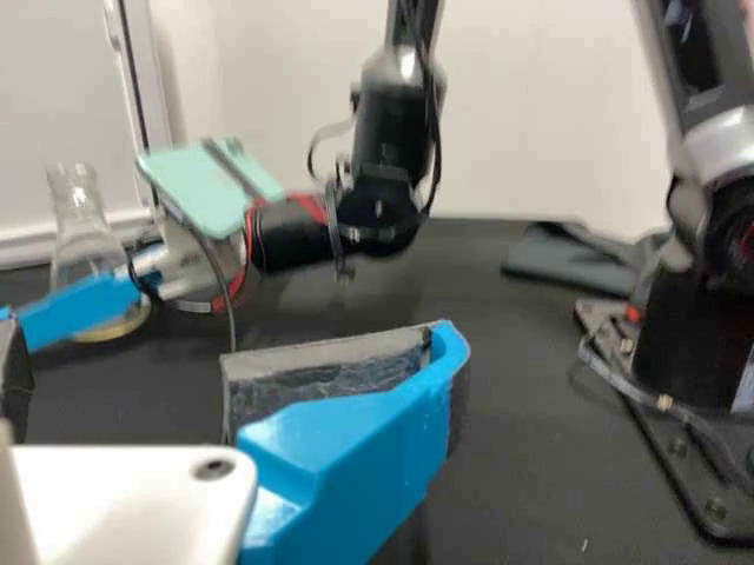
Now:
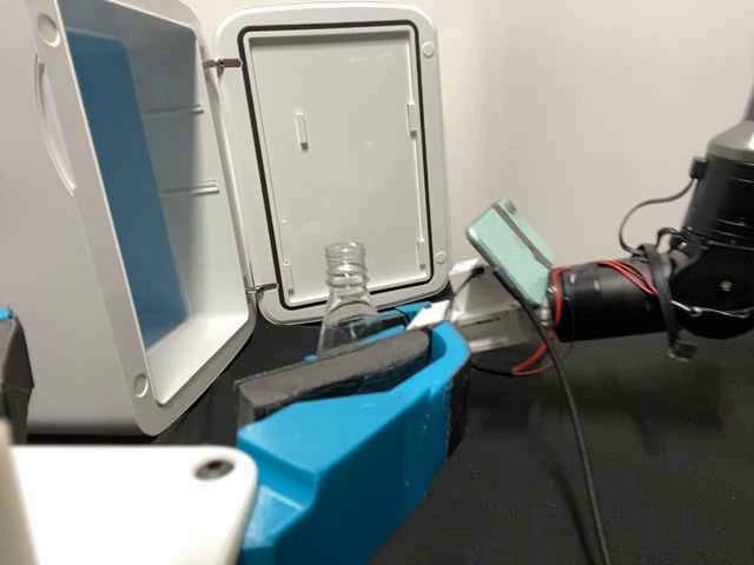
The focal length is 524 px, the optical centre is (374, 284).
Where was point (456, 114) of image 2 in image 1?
[183, 31]
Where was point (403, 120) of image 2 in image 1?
[101, 26]
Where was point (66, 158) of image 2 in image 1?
out of view
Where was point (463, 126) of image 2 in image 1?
[193, 45]
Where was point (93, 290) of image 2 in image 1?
out of view
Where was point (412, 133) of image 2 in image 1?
[115, 43]
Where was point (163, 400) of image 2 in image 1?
out of view
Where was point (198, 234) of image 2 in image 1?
out of view
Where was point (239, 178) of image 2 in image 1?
out of view
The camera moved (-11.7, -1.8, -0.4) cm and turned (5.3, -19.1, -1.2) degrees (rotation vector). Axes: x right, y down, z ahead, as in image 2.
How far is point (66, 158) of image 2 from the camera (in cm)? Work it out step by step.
In image 1: out of view, so can't triangulate
Depth by eye ~ 36.7 cm
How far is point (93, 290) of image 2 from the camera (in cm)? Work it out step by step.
In image 1: out of view, so can't triangulate
Depth by eye ~ 39.1 cm
